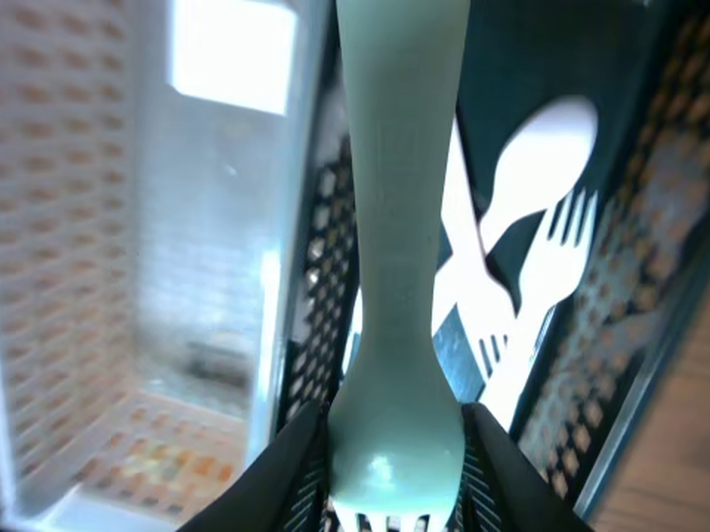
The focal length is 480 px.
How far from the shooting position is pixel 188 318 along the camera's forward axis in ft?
0.932

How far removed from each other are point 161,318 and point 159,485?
0.091 meters

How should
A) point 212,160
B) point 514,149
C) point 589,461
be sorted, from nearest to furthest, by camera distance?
1. point 589,461
2. point 514,149
3. point 212,160

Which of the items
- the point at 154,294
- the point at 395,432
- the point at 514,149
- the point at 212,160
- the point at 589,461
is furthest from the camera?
the point at 154,294

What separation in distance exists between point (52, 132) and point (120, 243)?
7.3cm

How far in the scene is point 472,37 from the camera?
19.5 centimetres

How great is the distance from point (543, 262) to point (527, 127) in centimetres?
6.0

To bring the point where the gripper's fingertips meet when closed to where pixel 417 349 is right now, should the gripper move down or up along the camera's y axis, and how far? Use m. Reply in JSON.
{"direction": "up", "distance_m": 0.020}

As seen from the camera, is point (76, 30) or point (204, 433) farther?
point (204, 433)

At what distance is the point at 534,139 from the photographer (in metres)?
0.199

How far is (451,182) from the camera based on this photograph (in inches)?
8.31

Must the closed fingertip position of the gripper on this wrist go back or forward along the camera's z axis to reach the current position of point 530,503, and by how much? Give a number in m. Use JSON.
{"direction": "back", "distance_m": 0.035}

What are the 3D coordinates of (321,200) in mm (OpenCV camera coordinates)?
(-11, -22, 165)

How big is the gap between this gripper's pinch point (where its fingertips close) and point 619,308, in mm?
125

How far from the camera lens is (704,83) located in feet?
0.483

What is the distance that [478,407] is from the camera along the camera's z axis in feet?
0.298

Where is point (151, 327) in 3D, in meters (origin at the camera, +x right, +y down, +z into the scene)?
(-0.120, 0.036, 0.294)

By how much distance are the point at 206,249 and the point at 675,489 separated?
291mm

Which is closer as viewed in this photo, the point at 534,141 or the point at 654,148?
the point at 654,148

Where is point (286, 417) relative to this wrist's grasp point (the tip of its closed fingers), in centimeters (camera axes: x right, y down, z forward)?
(-3.4, 2.7, 10.1)

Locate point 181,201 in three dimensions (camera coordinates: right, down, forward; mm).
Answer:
(-90, -34, 258)

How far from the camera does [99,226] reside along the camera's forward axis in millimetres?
240

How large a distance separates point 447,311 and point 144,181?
170 millimetres

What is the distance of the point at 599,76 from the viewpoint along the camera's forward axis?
0.615 ft

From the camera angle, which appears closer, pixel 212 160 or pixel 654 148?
pixel 654 148

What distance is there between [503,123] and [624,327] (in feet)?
0.317

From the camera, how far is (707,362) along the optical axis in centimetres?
22.5
